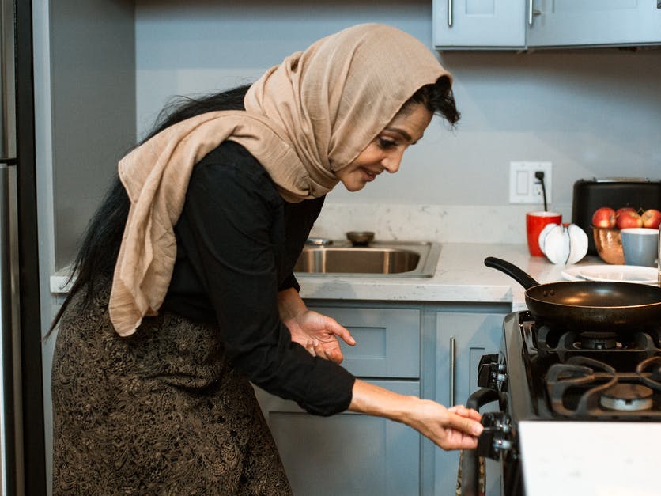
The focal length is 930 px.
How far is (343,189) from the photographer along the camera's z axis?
2.59 m

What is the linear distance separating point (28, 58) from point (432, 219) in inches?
44.2

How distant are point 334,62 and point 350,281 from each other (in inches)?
32.4

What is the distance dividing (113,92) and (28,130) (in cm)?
45

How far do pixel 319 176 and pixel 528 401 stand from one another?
1.61 feet

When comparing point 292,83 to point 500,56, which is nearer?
point 292,83

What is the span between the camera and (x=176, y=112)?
4.63 ft

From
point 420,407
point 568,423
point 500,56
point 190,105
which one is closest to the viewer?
point 568,423

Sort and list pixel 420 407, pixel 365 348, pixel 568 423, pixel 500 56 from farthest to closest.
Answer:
pixel 500 56 > pixel 365 348 > pixel 420 407 > pixel 568 423

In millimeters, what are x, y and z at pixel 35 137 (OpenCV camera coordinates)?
(-649, -245, 2097)

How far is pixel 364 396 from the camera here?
3.99 ft

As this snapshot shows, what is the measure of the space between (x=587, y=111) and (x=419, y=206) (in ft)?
1.73

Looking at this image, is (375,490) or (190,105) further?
(375,490)

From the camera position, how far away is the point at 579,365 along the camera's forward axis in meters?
1.14

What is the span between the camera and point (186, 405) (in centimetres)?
142

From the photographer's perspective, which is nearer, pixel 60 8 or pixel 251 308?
pixel 251 308

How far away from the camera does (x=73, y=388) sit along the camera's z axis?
1432 millimetres

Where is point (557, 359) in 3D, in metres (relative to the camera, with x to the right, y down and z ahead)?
(0.30, 0.15, 1.22)

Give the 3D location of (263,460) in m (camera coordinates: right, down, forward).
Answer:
(-0.11, 0.34, 1.52)

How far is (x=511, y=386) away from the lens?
1108mm

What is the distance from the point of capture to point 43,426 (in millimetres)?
2132

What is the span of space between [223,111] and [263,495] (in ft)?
2.02

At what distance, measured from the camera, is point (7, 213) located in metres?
2.03
